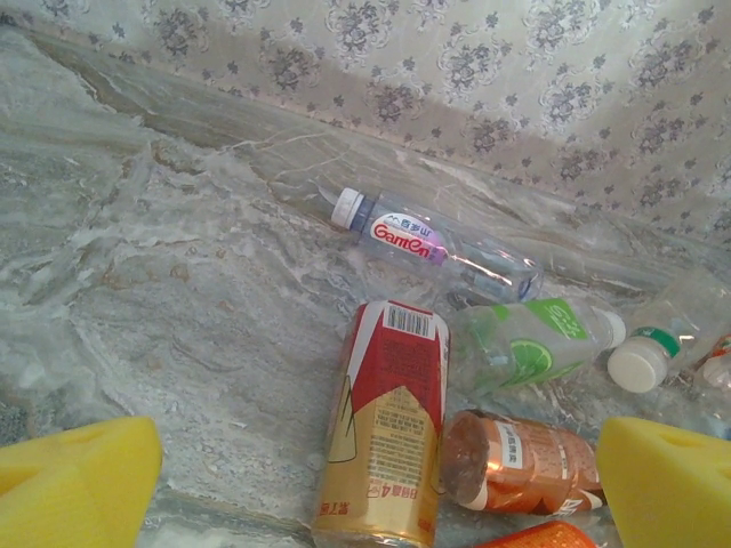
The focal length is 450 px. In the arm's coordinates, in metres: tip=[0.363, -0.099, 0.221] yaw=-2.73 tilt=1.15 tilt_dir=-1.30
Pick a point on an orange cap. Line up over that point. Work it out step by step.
Orange cap: at (560, 531)
Where the gripper would land: below the picture
Gap right in the picture ≈ 0.156 m
Gap up in the picture ≈ 0.015 m
Picture right, in the arm's axes = (cos(yaw), sin(yaw)) = (cos(-2.73), sin(-2.73)) = (-0.916, -0.400)
Picture up, in the arm's axes = (-sin(yaw), cos(yaw)) = (0.400, -0.916)
Move = gap right * picture right + gap up * picture up = 0.156 * (-0.916, -0.400) + 0.015 * (0.400, -0.916) = (-0.137, -0.076) m
Goal = tip + move = (0.363, -0.099) + (-0.137, -0.076) = (0.226, -0.175) m
Length of the move = sqrt((-0.137)^2 + (-0.076)^2) = 0.157 m
Already lined up (within 0.02 m)? 0.157 >= 0.02, so no
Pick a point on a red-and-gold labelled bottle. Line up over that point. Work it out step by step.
Red-and-gold labelled bottle: at (379, 491)
Where the gripper would land: below the picture
Gap right in the picture ≈ 0.046 m
Gap up in the picture ≈ 0.026 m
Picture right, in the arm's axes = (cos(yaw), sin(yaw)) = (cos(-2.73), sin(-2.73)) = (-0.916, -0.400)
Picture up, in the arm's axes = (-sin(yaw), cos(yaw)) = (0.400, -0.916)
Move = gap right * picture right + gap up * picture up = 0.046 * (-0.916, -0.400) + 0.026 * (0.400, -0.916) = (-0.032, -0.042) m
Goal = tip + move = (0.363, -0.099) + (-0.032, -0.042) = (0.331, -0.141) m
Length of the move = sqrt((-0.032)^2 + (-0.042)^2) = 0.053 m
Already lined up (within 0.02 m)? 0.053 >= 0.02, so no
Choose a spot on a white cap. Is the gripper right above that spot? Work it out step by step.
White cap: at (348, 202)
Where the gripper would land: below the picture
Gap right in the picture ≈ 0.025 m
Gap up in the picture ≈ 0.244 m
Picture right, in the arm's axes = (cos(yaw), sin(yaw)) = (cos(-2.73), sin(-2.73)) = (-0.916, -0.400)
Picture up, in the arm's axes = (-sin(yaw), cos(yaw)) = (0.400, -0.916)
Move = gap right * picture right + gap up * picture up = 0.025 * (-0.916, -0.400) + 0.244 * (0.400, -0.916) = (0.075, -0.234) m
Goal = tip + move = (0.363, -0.099) + (0.075, -0.234) = (0.438, -0.333) m
Length of the move = sqrt(0.075^2 + (-0.234)^2) = 0.246 m
Lined up (within 0.02 m)? 0.246 >= 0.02, so no
